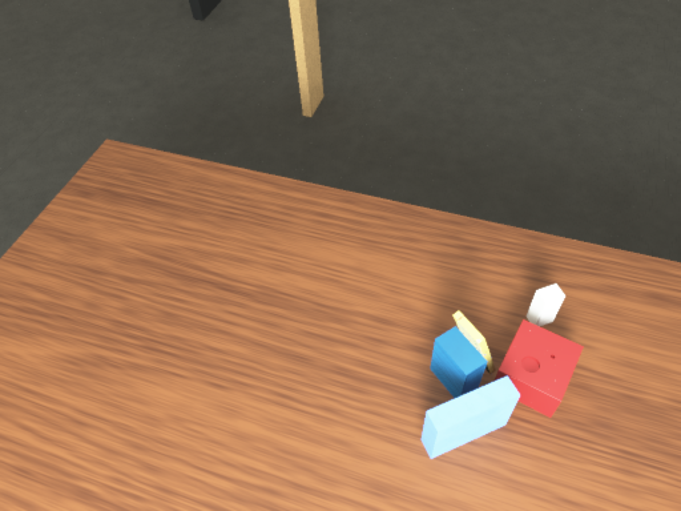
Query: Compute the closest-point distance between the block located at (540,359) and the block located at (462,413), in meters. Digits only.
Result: 0.025
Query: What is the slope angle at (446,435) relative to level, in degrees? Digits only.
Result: 90
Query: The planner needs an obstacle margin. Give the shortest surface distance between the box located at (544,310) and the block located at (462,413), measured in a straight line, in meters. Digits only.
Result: 0.145
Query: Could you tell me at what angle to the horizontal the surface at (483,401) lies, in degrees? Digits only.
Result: 1
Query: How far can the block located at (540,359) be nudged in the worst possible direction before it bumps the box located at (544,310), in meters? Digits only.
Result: 0.029
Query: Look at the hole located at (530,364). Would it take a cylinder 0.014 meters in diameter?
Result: Yes.
